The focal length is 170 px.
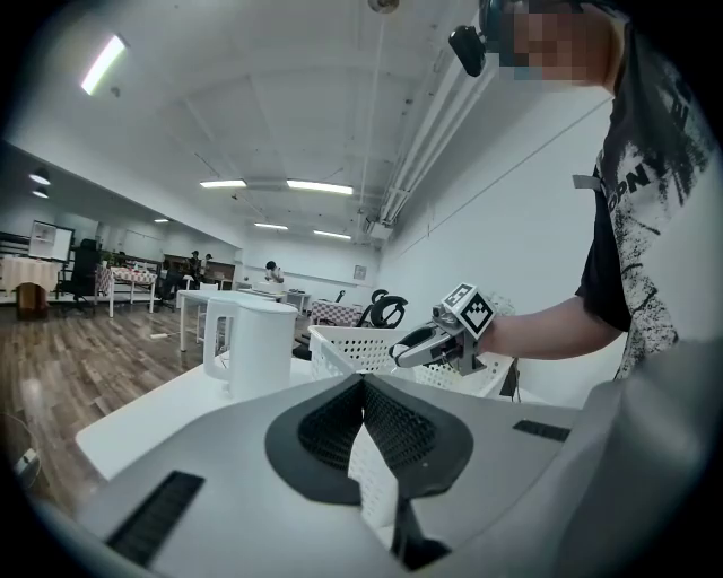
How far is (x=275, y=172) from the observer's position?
3.313m

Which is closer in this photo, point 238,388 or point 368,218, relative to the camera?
point 238,388

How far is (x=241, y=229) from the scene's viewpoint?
17.692 ft

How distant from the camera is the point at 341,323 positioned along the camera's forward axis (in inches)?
154.72

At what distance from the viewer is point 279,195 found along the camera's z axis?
13.918 feet

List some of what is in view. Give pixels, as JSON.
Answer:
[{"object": "basket", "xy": [340, 349]}]

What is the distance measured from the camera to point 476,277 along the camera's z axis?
131.7 cm

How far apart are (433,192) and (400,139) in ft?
3.400

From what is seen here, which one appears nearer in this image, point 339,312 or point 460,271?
point 460,271

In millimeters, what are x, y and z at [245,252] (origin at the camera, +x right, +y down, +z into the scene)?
(-4293, -1458, 5564)

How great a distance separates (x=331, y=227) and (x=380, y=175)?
2802 mm

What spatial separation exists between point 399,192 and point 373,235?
2.291m

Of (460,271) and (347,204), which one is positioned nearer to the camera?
(460,271)

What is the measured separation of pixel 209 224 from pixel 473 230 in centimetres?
633.3

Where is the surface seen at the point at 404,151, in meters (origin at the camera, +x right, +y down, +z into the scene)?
(0.682, -2.189, 2.189)

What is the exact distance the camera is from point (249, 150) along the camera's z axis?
256.8 cm

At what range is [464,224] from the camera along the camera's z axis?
1548 mm

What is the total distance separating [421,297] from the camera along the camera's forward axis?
238.6cm
